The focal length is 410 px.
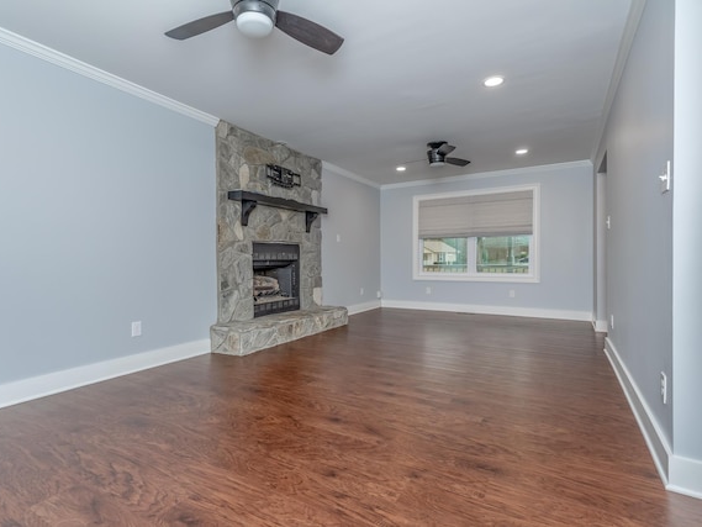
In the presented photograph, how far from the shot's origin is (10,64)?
256 centimetres

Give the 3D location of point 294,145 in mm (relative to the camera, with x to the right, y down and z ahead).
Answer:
(-694, -1441, 4959)

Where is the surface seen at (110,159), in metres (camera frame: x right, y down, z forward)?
(-1.88, -0.81, 3.14)

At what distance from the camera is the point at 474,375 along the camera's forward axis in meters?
3.21

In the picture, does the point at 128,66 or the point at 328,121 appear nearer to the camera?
the point at 128,66

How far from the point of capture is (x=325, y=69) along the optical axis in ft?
9.82

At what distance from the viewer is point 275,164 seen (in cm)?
486

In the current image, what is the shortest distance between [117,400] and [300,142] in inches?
132

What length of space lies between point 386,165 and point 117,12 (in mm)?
4180

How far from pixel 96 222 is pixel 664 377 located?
11.8 ft

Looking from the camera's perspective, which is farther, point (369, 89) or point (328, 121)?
point (328, 121)

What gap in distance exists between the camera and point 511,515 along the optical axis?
1499 mm

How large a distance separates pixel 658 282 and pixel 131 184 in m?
3.55

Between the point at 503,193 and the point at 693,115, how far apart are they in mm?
5035

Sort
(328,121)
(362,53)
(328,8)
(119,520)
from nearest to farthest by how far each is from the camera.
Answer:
(119,520) → (328,8) → (362,53) → (328,121)

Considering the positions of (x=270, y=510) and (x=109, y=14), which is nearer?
(x=270, y=510)

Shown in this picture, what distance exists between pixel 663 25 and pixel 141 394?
353 cm

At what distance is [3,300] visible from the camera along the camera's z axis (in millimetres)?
2506

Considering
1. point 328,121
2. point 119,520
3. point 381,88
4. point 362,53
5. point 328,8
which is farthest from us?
point 328,121

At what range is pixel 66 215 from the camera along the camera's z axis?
9.32ft

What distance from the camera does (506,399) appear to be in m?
2.70

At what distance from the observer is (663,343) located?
6.06 feet

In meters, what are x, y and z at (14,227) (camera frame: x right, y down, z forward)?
(-2.17, -0.23, 2.56)
